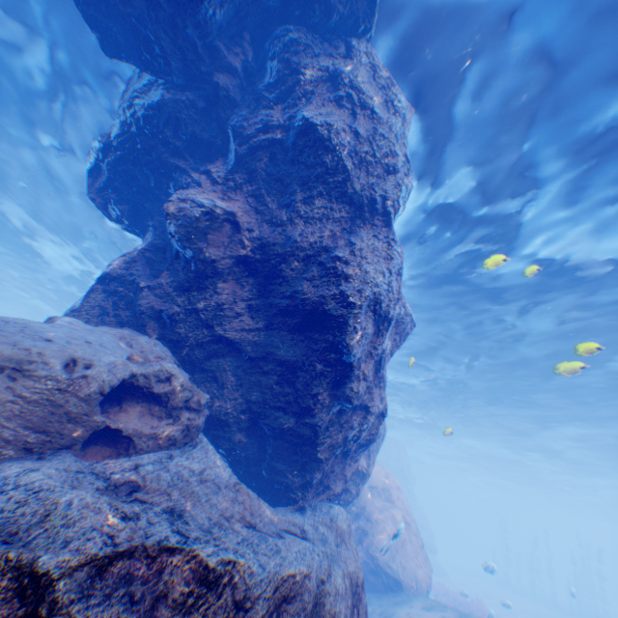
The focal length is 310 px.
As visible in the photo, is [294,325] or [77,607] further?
[294,325]

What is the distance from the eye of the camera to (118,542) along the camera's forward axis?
2.37 m

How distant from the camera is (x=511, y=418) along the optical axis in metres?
24.5

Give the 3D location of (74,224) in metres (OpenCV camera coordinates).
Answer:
(-12.87, -4.64, 16.98)

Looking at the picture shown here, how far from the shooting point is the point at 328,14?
570 centimetres

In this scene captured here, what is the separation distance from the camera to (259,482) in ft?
22.3

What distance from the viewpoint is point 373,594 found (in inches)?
453

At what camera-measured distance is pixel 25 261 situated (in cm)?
2331

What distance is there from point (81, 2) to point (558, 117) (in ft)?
32.8

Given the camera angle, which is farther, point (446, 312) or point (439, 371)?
point (439, 371)

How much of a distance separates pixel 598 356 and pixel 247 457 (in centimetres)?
1714

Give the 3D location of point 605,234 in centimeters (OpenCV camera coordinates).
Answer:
(902, -227, 939)

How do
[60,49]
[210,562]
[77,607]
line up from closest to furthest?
[77,607]
[210,562]
[60,49]

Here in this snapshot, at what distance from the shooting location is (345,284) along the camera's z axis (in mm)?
5508

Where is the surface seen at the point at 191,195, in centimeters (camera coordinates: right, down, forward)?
(-220, -212, 578)

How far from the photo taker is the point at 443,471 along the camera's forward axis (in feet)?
183

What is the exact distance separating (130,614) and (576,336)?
17.7m

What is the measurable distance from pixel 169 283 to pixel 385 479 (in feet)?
49.3

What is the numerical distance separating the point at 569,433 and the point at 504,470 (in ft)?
73.1

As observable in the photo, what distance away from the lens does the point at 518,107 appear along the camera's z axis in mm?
7301

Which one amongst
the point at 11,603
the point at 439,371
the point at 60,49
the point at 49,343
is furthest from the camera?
the point at 439,371

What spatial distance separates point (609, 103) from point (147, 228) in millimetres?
10810

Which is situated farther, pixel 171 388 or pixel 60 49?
pixel 60 49
